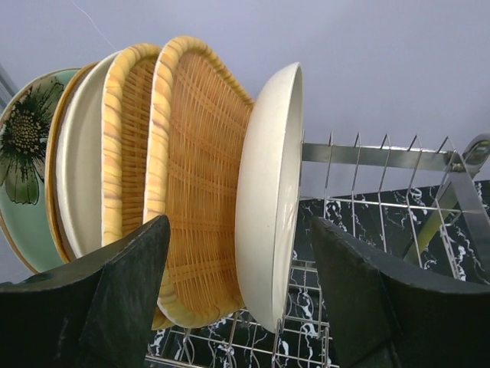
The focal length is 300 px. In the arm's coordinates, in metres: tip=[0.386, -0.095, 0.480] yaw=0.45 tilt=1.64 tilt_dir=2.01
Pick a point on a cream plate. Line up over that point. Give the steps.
Cream plate: at (79, 165)
Where the gripper would land: (245, 248)
Offset right in the picture ≈ -0.092 m
Offset up in the picture ≈ 0.037 m
Picture right, in the arm's axes = (cos(yaw), sin(yaw)) = (cos(0.45), sin(0.45)) = (0.900, 0.435)
Picture up, in the arm's axes = (-sin(yaw), cos(yaw)) = (-0.435, 0.900)
Move = offset right × picture right + offset up × picture up = -0.092 × (0.900, 0.435) + 0.037 × (-0.435, 0.900) = (-0.099, -0.007) m
Goal = tip + move = (0.386, -0.095) + (-0.099, -0.007) = (0.287, -0.102) m
Distance to move = √((-0.099)² + (-0.007)²) = 0.099 m
Lined up to begin with (within 0.02 m)? 0.099 ≥ 0.02, so no
